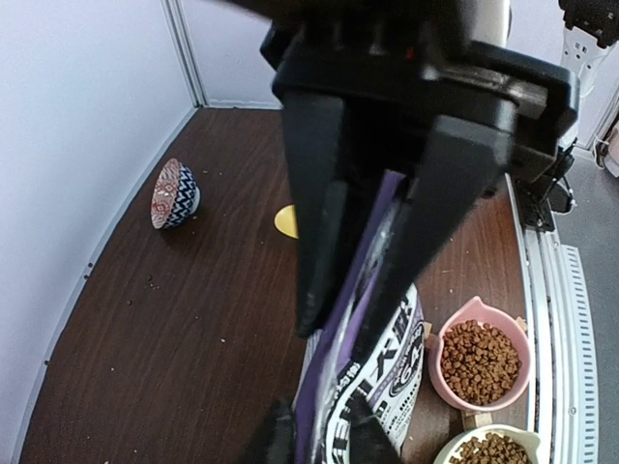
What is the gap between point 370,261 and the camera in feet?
0.342

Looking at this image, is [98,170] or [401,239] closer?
[401,239]

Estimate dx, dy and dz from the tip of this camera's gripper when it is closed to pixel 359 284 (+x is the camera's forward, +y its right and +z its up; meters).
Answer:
(0.009, 0.012, 0.039)

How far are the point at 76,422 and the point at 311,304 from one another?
0.481 meters

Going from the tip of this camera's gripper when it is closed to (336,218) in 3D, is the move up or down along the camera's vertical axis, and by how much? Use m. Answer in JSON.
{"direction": "up", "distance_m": 0.060}

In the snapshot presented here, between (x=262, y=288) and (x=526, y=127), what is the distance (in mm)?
404

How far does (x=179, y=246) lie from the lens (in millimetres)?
495

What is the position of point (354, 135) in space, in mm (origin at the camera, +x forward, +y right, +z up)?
(96, 11, 33)

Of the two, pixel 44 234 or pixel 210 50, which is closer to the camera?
pixel 44 234

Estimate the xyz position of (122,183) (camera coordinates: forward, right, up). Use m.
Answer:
(0.564, -0.392, 0.117)

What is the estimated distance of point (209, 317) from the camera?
425 millimetres

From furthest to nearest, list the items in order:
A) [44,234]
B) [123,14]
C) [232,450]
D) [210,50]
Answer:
[210,50], [123,14], [44,234], [232,450]

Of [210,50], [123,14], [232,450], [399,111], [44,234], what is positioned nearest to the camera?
[399,111]

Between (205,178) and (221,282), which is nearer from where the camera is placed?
(221,282)

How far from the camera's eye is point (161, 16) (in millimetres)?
540

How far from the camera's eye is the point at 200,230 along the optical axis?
20.11 inches

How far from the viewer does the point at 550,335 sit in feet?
1.241

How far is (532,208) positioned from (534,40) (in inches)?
13.83

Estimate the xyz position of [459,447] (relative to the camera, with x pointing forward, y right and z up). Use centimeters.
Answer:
(29.1, 15.8, -22.9)

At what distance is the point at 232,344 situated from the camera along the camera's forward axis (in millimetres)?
402

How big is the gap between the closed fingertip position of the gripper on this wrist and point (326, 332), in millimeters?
26

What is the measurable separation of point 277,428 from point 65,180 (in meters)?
0.563

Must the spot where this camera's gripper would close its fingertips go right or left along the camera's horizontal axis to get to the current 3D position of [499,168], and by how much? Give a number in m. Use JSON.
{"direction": "right", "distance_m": 0.045}

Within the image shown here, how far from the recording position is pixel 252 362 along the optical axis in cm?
38.8

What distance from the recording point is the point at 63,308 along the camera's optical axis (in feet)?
1.447

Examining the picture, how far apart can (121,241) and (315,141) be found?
54.6cm

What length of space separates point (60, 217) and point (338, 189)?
21.59 inches
